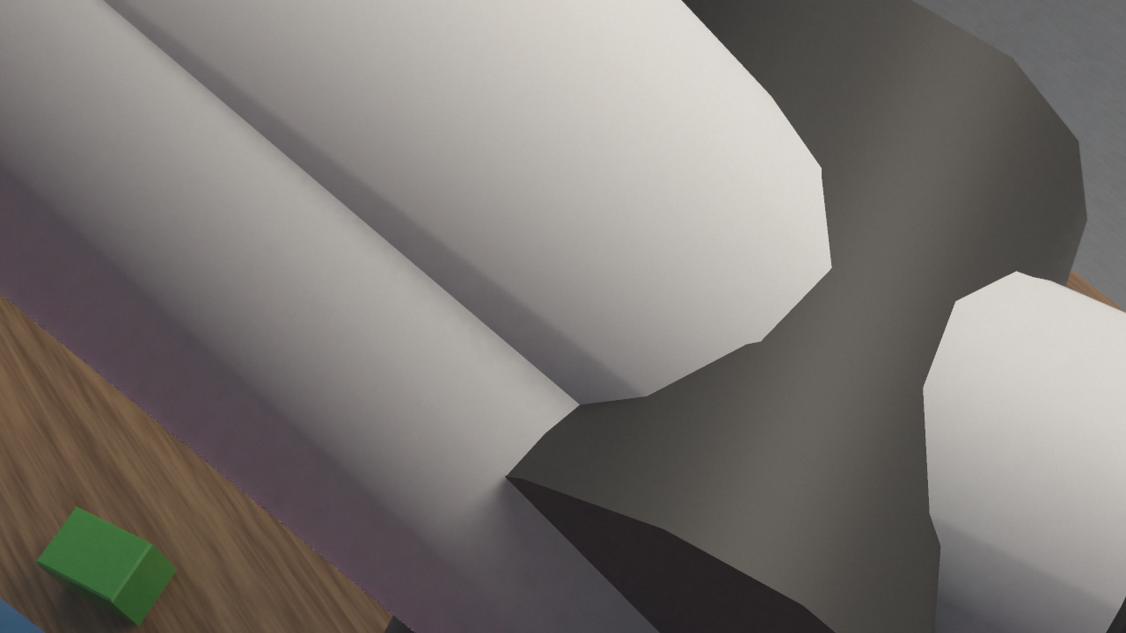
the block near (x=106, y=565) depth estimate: 18.8 inches
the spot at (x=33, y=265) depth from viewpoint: 6.6 inches
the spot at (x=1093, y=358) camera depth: 8.4 inches
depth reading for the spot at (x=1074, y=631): 8.0 inches
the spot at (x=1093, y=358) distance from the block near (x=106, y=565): 14.4 inches
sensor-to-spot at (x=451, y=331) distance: 7.2 inches
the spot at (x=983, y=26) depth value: 68.8 inches
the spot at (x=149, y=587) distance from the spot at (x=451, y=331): 13.5 inches
